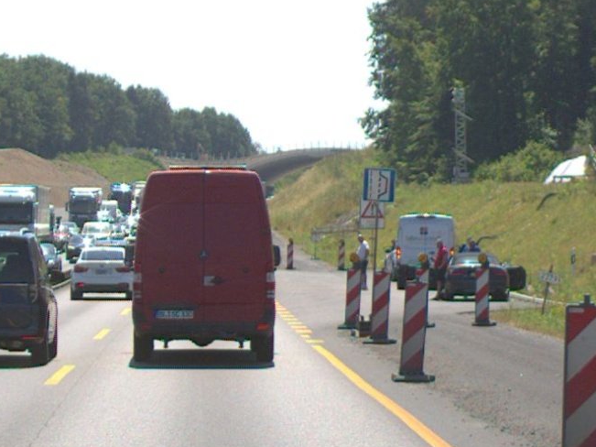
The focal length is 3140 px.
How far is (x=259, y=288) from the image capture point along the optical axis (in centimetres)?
4174

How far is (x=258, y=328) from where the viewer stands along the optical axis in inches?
1644

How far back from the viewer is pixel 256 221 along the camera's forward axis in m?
41.8

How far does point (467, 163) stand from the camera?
183 ft

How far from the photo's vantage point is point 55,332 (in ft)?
133
